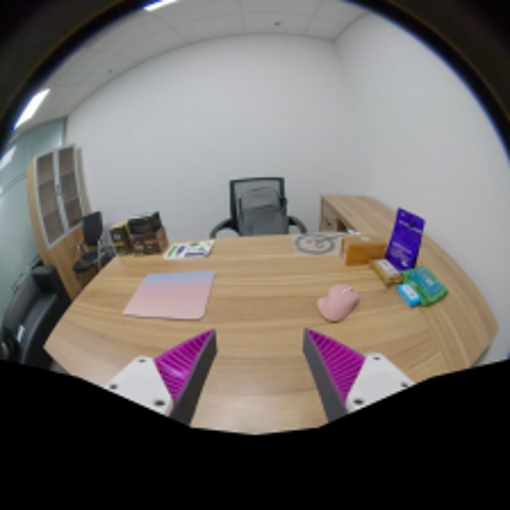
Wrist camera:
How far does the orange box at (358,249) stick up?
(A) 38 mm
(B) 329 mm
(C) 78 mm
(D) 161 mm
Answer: (C) 78 mm
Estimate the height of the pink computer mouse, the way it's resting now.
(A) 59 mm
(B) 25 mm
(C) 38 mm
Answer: (C) 38 mm
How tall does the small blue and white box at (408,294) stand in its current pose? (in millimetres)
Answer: 21 mm
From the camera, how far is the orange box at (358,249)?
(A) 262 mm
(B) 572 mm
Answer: (B) 572 mm
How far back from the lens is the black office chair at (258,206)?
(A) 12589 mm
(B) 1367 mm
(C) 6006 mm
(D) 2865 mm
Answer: (B) 1367 mm
